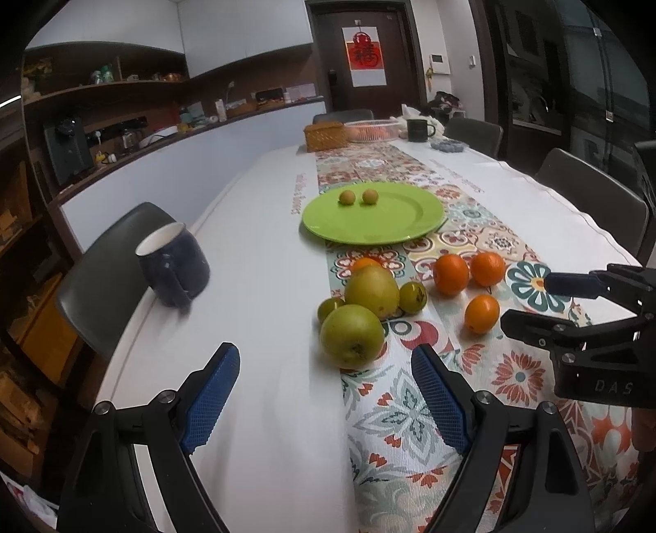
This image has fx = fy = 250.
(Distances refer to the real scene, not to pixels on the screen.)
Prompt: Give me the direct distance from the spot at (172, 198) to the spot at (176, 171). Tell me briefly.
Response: I'd say 6.9 inches.

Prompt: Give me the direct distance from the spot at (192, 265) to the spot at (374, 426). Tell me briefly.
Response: I'd say 10.7 inches.

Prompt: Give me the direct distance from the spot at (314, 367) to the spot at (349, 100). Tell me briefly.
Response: I'd say 98.4 inches.

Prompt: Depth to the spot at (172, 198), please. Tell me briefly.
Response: 43.6 inches from the camera.

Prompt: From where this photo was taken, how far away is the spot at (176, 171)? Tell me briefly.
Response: Depth: 44.8 inches.

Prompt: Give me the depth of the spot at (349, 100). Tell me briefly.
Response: It's 77.0 inches away.

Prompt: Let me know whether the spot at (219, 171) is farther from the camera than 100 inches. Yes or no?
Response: no

